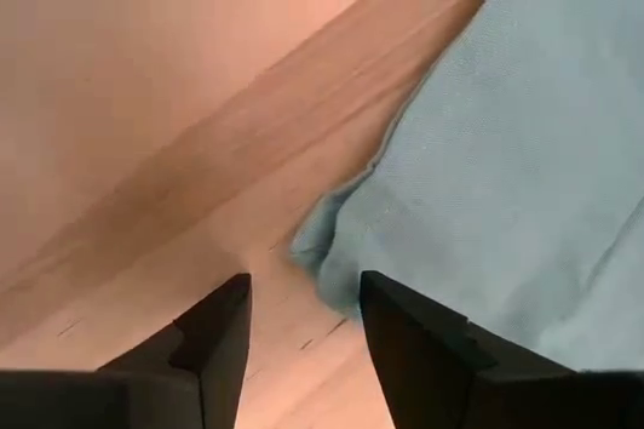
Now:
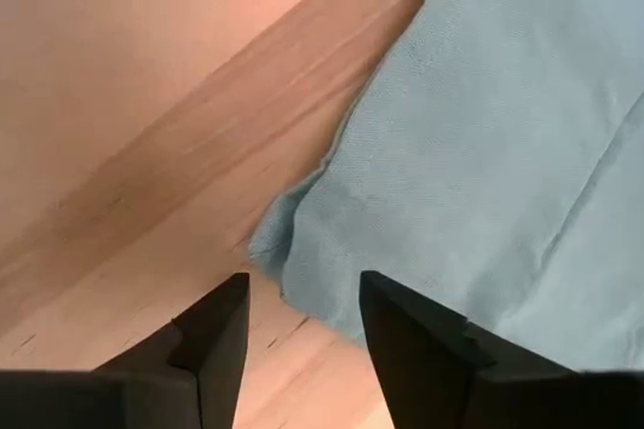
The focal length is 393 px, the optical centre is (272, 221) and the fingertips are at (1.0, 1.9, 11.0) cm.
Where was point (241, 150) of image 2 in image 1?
[291, 147]
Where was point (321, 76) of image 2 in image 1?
[375, 75]
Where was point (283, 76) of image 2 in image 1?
[337, 74]
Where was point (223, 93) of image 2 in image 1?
[274, 91]
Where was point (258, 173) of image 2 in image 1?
[305, 172]
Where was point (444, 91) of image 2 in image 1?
[498, 95]
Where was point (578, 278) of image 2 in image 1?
[628, 296]
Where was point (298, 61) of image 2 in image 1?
[353, 59]
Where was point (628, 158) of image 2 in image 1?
out of view
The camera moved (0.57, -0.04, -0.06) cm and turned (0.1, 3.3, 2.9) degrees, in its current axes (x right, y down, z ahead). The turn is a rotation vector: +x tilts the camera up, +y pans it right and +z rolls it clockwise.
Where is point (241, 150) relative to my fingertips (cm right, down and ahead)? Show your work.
Match in image 1: (291, 147)
Lens distortion: small
With the camera's turn undone = (291, 147) rotated by (-0.1, -3.3, -2.9) degrees = (265, 147)
Parallax in x = 265 − 241 = 24 px
Pixels from centre = 265 − 272 = -7 px
Depth = (focal length × move right − pixels from centre × move ahead) / parallax = (393 × 0.57 − (-7) × (-0.06)) / 24 = (224.01 − 0.42) / 24 = 223.59 / 24 = 9.3 cm
Right of the camera = (x − centre x) × depth / focal length = (241 − 272) × 9.3 / 393 = -0.7 cm
Down from the camera = (y − centre y) × depth / focal length = (150 − 221) × 9.3 / 393 = -1.7 cm
From the fingertips = (right, down, depth) − fingertips = (-0.7, -1.7, 9.3) − (1.0, 1.9, 11.0) = (-1.7, -3.6, -1.7) cm
Between the fingers? no
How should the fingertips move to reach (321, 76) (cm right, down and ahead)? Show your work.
Match in image 1: (375, 75)
Lens distortion: small
With the camera's turn undone = (375, 75) rotated by (-0.1, -3.3, -2.9) degrees = (344, 73)
Parallax in x = 344 − 321 = 23 px
Pixels from centre = 344 − 272 = 72 px
Depth = (focal length × move right − pixels from centre × move ahead) / parallax = (393 × 0.57 − 72 × (-0.06)) / 23 = (224.01 − (-4.32)) / 23 = 228.33 / 23 = 9.9 cm
Right of the camera = (x − centre x) × depth / focal length = (321 − 272) × 9.9 / 393 = 1.2 cm
Down from the camera = (y − centre y) × depth / focal length = (76 − 221) × 9.9 / 393 = -3.7 cm
From the fingertips = (right, down, depth) − fingertips = (1.2, -3.7, 9.9) − (1.0, 1.9, 11.0) = (0.2, -5.6, -1.1) cm
Between the fingers? no
